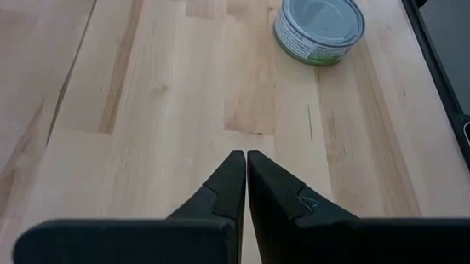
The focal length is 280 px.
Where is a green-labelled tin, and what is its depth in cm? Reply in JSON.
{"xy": [319, 20], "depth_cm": 26.7}
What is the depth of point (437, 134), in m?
0.26
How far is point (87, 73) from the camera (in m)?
0.23
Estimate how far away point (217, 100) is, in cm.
24.2
